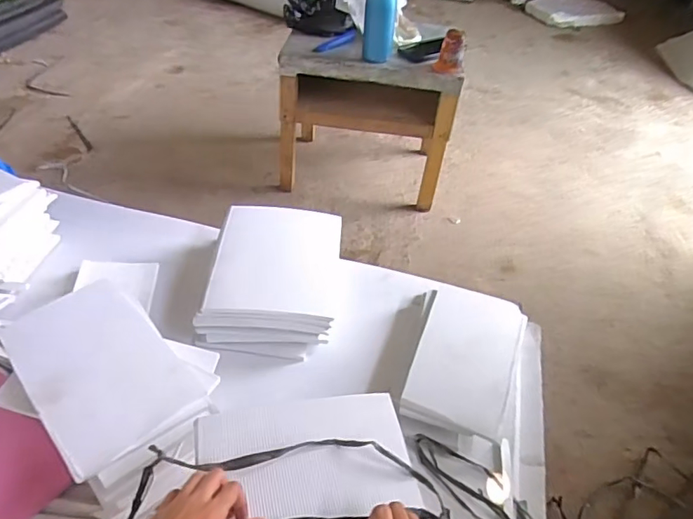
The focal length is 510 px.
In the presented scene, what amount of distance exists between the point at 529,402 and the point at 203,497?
62.4 centimetres

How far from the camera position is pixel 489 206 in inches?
55.68

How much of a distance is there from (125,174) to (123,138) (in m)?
0.188

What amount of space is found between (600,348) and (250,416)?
0.779 metres

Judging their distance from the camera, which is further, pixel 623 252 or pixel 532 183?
pixel 532 183

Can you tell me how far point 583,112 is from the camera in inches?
75.64

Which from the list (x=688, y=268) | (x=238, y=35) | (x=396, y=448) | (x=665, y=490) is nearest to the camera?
(x=396, y=448)

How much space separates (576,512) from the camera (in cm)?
83.1

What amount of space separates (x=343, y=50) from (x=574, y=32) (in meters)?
1.755

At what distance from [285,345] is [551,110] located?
4.774 feet

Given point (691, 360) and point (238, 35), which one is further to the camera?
point (238, 35)

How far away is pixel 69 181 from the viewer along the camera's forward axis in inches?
53.77

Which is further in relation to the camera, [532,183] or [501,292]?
[532,183]

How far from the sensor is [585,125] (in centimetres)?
181.9

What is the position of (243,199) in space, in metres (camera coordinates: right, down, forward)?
(-0.276, -0.161, 1.382)

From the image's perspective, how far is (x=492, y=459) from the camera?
80.3 centimetres

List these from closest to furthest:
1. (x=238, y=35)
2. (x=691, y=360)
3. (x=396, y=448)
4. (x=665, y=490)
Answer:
(x=396, y=448) → (x=665, y=490) → (x=691, y=360) → (x=238, y=35)

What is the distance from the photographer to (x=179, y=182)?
4.711 ft

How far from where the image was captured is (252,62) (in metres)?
2.055

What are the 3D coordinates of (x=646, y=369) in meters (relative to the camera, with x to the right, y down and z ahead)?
(0.607, 0.223, 1.041)

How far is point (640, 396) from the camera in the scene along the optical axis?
3.310 ft

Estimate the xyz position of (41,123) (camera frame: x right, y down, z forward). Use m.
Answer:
(-0.920, -0.412, 1.553)

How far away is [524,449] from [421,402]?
7.47 inches
